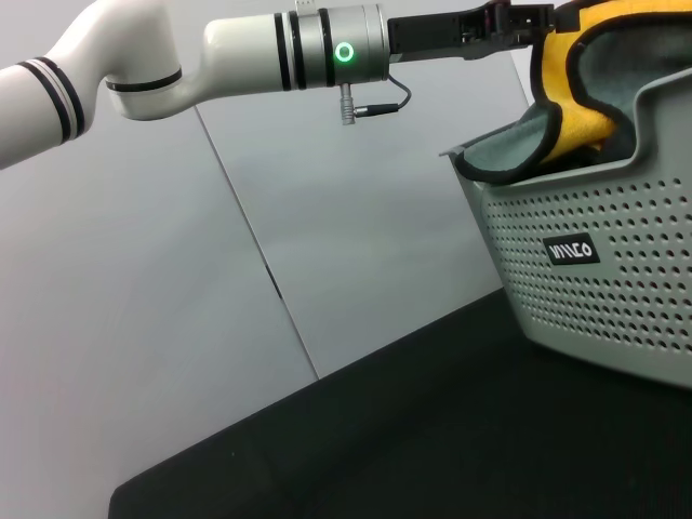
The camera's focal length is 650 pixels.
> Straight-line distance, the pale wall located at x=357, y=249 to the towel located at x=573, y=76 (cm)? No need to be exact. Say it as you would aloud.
thirty-nine centimetres
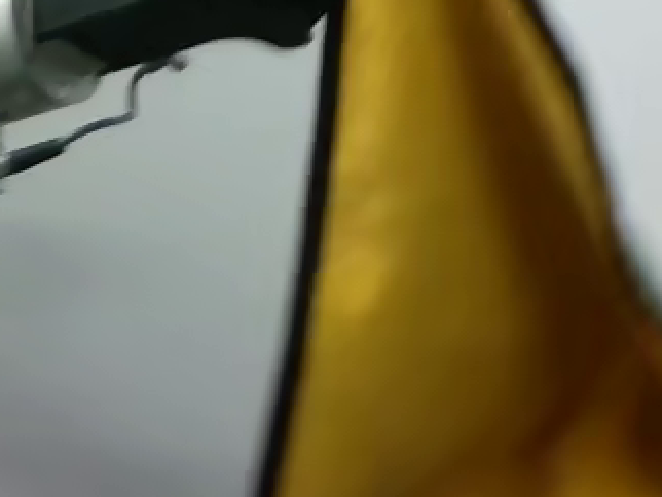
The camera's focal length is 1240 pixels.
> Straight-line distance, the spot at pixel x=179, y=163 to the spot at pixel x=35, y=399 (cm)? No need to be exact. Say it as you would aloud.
nineteen centimetres
